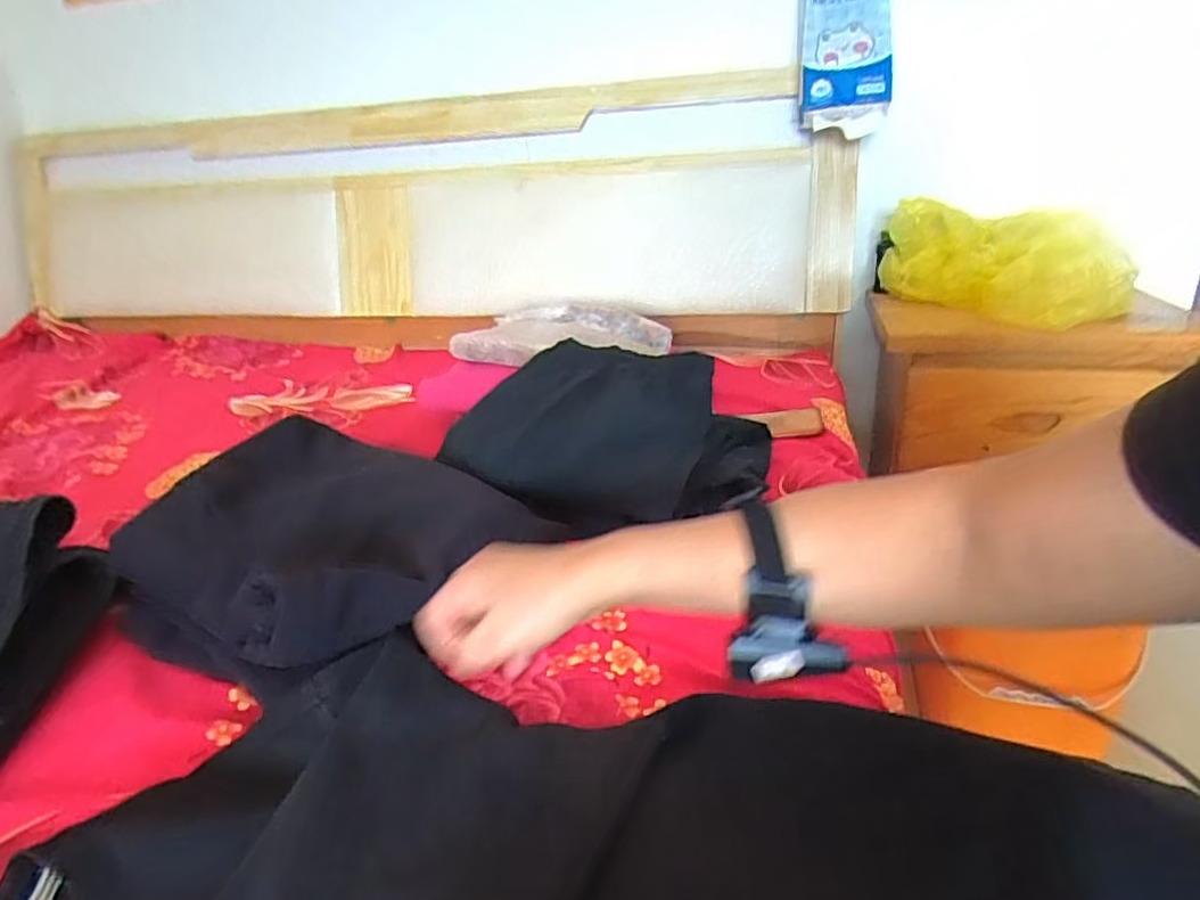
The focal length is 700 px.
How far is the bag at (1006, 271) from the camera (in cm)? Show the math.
Edges: (877, 251), (1137, 276)
Actual size ≈ 38.2 cm
Apparent size = √((1137 − 877)² + (276 − 251)²) = 261 px
Distance = focal length × actual size / apparent size = 700 × 38.2 / 261 = 102.5 cm
